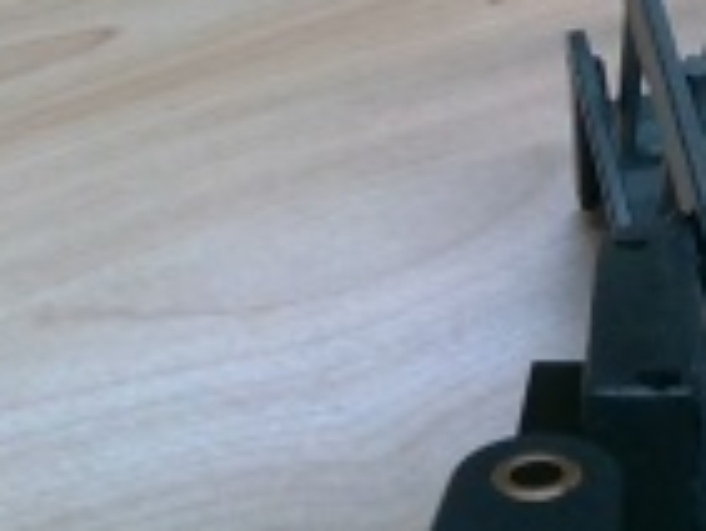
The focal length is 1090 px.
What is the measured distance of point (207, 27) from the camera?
240mm

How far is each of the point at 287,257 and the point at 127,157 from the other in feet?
0.129

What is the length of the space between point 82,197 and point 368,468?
0.079 metres

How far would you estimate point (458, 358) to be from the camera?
0.203 m

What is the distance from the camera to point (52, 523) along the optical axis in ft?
0.673

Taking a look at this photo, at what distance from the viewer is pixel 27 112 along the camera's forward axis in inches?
9.41

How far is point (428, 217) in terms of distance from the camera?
8.46 inches

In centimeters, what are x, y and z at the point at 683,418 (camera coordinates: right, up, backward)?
(2.3, -1.1, -7.5)

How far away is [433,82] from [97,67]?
68 mm

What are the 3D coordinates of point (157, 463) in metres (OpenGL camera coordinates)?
(-0.032, -0.035, -0.206)

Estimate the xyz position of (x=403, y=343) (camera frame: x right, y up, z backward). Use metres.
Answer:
(0.010, -0.014, -0.206)

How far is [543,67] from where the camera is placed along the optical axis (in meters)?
0.223

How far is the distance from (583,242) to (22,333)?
10.4 cm

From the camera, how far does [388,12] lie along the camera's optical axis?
235 millimetres

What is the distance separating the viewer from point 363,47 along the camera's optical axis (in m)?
0.233

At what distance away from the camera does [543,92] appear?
0.221m
